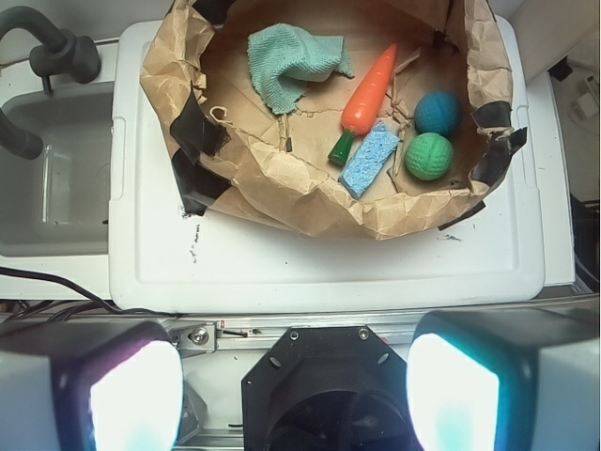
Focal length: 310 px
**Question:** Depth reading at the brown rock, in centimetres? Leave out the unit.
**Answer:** not in the image

**Question:** What's the depth to the blue sponge, in centimetres? Leave out the unit.
**Answer:** 27.8

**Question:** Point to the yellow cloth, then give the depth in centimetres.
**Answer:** no yellow cloth in this image

**Question:** Find the blue cloth and give the pixel.
**Answer:** (293, 61)

